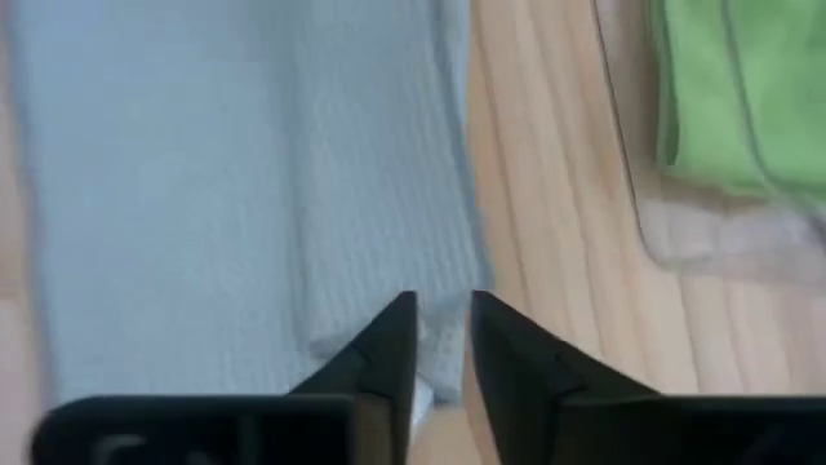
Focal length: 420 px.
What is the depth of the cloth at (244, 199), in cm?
21.4
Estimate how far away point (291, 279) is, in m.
0.22
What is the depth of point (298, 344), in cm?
21.9
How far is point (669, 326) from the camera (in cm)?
25.0
